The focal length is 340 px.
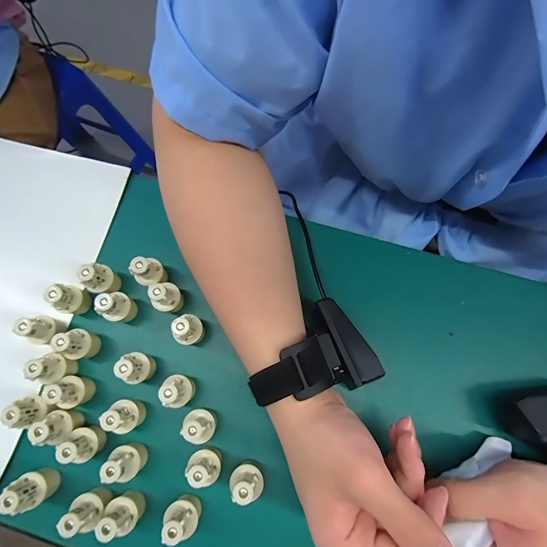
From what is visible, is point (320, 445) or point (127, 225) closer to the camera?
point (320, 445)

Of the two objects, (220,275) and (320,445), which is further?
(220,275)

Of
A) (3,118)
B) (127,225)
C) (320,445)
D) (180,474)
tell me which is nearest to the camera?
(320,445)

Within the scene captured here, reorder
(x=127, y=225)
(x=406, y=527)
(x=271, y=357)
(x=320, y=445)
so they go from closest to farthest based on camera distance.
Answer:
(x=406, y=527)
(x=320, y=445)
(x=271, y=357)
(x=127, y=225)

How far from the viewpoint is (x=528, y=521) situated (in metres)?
0.194

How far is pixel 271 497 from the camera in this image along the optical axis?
0.844 feet

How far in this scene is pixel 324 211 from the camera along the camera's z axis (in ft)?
1.242

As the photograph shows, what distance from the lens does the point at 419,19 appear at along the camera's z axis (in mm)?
169

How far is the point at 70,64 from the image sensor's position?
766mm

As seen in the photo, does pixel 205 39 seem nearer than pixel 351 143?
Yes

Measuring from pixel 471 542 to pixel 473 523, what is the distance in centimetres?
1.1

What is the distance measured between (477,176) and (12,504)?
39.5cm

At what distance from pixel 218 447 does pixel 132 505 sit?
0.227 ft

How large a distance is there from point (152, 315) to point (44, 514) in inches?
6.60

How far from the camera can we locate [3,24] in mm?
582

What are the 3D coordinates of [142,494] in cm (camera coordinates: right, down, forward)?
(-10.0, 16.9, 26.2)

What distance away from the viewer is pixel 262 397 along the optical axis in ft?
0.758

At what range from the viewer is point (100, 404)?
11.12 inches

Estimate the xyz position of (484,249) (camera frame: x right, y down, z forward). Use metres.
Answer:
(0.217, -0.025, 0.352)

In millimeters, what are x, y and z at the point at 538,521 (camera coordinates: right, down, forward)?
(151, 141, 194)

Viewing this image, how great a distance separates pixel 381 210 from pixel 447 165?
111 mm

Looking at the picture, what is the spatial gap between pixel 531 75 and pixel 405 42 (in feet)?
0.215

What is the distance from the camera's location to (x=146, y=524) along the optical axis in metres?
0.255
